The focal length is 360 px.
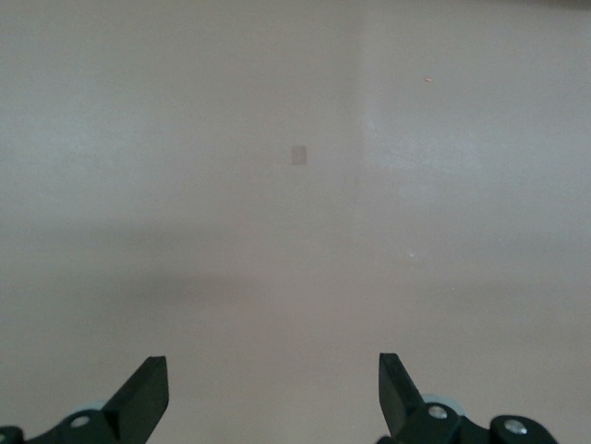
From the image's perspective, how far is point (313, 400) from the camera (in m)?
0.62

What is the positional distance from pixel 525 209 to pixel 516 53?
9.68 inches

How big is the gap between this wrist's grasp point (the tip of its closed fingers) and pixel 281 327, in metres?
0.45

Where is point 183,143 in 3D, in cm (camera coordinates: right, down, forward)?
(-17.7, -12.7, 55.1)

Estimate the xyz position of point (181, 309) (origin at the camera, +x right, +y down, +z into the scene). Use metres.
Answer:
(-0.192, 0.136, 0.585)

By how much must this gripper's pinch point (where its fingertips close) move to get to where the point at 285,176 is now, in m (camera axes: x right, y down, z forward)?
(-0.009, -0.140, 0.399)

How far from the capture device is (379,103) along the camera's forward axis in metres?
0.55

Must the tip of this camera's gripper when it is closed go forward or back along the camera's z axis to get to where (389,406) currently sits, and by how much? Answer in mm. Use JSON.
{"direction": "back", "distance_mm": 27}

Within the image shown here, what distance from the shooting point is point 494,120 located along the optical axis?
563 millimetres

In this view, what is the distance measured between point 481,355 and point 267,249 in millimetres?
414

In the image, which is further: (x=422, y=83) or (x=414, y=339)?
(x=414, y=339)

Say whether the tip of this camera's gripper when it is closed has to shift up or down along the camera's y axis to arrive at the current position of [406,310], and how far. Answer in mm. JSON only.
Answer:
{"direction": "down", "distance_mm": 79}

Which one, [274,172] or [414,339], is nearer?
[274,172]

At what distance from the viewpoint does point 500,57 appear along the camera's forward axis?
21.70 inches

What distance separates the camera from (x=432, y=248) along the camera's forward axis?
1.927 feet

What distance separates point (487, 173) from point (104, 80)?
24.09 inches

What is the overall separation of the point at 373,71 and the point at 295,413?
1.895 ft

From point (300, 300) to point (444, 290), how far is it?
0.794 ft

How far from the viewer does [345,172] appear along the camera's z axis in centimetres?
56.6

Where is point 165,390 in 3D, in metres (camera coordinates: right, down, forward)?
(-0.057, 0.071, 0.153)

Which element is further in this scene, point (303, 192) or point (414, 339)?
point (414, 339)

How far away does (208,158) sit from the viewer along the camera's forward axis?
0.56m

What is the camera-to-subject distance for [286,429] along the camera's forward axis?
62.1 centimetres

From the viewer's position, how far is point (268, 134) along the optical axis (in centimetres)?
55.3

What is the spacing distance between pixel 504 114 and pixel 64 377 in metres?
0.84
